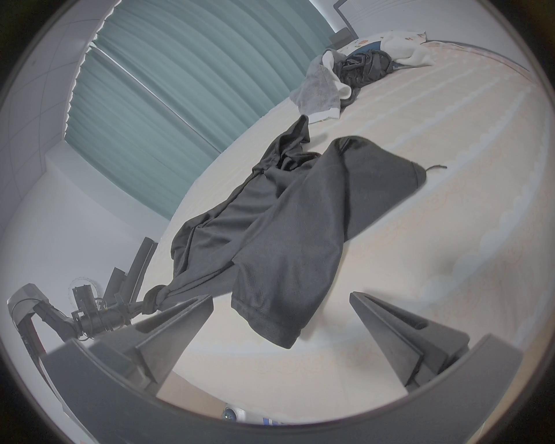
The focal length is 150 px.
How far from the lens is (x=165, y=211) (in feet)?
7.159

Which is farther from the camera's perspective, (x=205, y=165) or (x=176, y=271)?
(x=205, y=165)

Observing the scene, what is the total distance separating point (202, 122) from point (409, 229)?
183.2cm

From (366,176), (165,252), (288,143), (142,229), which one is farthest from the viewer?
(142,229)

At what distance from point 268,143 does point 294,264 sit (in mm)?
434

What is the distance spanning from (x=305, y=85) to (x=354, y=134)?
0.748 feet

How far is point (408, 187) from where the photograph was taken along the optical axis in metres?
0.107

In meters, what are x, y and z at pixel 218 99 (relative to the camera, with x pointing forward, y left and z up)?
(1.160, 0.566, 1.198)

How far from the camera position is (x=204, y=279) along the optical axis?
25.3 cm

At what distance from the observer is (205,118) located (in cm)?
127.6

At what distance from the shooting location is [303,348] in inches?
3.96

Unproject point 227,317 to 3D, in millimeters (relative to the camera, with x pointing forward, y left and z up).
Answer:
(170, 64, -124)

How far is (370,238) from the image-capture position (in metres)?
0.118

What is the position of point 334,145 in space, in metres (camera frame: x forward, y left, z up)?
(0.148, -0.063, 0.084)

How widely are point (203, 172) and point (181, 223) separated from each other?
2.539 ft

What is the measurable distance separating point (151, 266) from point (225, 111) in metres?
1.504

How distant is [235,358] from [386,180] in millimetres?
242

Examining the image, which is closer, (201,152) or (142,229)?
(201,152)

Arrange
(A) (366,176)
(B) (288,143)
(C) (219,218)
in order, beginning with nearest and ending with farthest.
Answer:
(A) (366,176) → (B) (288,143) → (C) (219,218)

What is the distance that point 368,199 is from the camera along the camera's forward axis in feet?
0.414

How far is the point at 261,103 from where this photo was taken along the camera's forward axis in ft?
4.041

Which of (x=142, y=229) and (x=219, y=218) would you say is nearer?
(x=219, y=218)

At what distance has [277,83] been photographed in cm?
109.6
